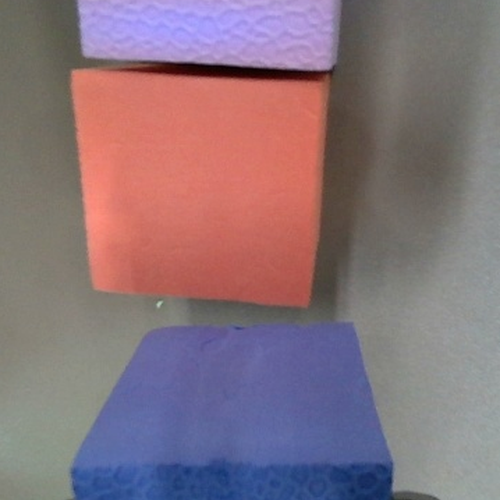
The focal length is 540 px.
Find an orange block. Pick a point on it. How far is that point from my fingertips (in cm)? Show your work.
Where the fingertips would meet: pixel (254, 458), depth ~ 16.4 cm
Orange block: pixel (201, 159), depth ~ 13.9 cm
Forward = object depth - fingertip depth = 13.9 - 16.4 = -2.5 cm
Right of the fingertips ~ -1.2 cm
Down from the fingertips ~ -8.6 cm
Straight-line distance = sqrt(forward**2 + right**2 + down**2) = sqrt((-2.5)**2 + (-1.2)**2 + (-8.6)**2) = 9.0 cm
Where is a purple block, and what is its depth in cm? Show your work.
Location: (233, 465)
Edge pixels: (75, 458), (390, 458)
Size in pixels = 390 - 75 = 315 px
True size ~ 5.8 cm
Distance from the camera = focal length * true size / size in pixels = 540 * 5.8 / 315 = 9.9 cm
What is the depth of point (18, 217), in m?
0.236
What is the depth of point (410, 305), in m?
0.203
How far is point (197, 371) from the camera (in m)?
0.127
